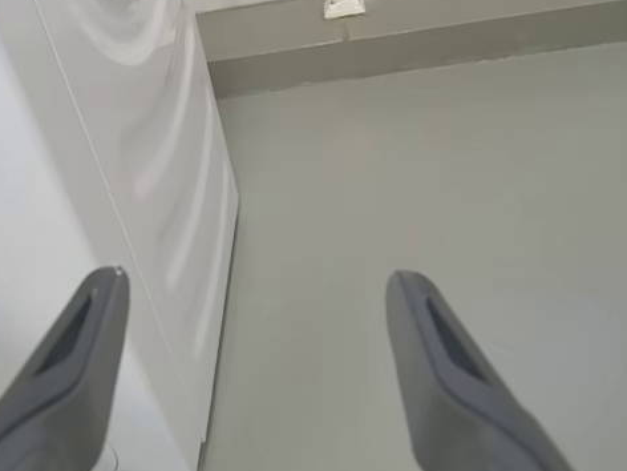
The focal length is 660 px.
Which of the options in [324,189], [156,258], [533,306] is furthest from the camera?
[324,189]

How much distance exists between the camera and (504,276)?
0.721m

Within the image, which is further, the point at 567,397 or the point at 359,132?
the point at 359,132

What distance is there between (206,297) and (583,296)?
368 millimetres

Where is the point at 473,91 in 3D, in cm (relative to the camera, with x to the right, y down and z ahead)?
(24.4, -22.2, 103.5)

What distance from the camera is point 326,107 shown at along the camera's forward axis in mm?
1065

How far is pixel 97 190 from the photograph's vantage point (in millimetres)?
406

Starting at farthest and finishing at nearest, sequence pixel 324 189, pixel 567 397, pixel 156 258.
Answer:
pixel 324 189 → pixel 567 397 → pixel 156 258

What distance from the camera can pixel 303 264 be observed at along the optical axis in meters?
0.778

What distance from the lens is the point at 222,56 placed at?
109.0 centimetres

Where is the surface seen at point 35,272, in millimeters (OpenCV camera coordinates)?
(-171, 23, 396)

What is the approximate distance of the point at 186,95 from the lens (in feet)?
2.128

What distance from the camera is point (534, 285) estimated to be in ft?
2.317

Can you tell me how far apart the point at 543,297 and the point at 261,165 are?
1.409 ft

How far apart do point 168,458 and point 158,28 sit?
0.360m

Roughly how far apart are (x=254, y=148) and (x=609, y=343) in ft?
1.803

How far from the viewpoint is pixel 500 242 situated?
0.762m

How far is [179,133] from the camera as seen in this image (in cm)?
60.6

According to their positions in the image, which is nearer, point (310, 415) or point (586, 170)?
point (310, 415)

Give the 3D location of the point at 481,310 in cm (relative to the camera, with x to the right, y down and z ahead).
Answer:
(16.4, 7.2, 68.8)

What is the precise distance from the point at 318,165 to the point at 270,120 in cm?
16.8

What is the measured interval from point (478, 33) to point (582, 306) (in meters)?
0.556

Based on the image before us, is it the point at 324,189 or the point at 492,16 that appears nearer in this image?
the point at 324,189
